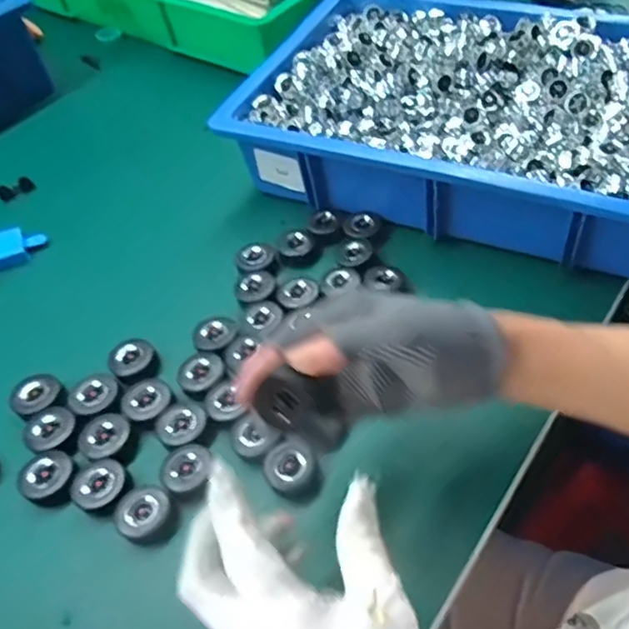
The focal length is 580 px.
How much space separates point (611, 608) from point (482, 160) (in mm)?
399

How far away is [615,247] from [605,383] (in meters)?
0.15

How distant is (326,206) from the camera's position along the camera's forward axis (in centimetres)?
58.1

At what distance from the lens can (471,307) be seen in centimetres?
35.2

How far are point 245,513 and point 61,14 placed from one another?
0.88 meters

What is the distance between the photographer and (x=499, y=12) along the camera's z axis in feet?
2.07

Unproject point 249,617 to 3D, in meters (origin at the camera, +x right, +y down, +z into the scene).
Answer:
(-0.029, 0.139, 0.272)

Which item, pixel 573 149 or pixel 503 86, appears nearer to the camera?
pixel 573 149

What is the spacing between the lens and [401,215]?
1.812ft

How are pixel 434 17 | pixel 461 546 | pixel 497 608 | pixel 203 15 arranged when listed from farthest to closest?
1. pixel 203 15
2. pixel 434 17
3. pixel 497 608
4. pixel 461 546

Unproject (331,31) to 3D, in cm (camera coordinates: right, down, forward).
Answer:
(2.3, -32.4, 68.3)

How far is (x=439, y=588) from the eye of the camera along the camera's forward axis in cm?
41.1

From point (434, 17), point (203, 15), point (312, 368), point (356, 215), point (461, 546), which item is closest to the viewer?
point (312, 368)

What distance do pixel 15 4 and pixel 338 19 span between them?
370 mm

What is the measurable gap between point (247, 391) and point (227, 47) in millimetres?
580

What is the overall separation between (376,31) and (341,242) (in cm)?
25.7

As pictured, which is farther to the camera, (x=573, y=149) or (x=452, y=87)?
(x=452, y=87)

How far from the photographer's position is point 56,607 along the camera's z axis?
1.329 ft

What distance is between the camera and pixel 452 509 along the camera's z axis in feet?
1.40

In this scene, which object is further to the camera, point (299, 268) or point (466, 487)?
point (299, 268)

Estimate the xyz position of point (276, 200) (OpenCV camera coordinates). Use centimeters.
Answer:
(-3.6, -11.7, 62.0)

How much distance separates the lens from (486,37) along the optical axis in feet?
1.95

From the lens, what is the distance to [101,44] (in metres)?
0.85
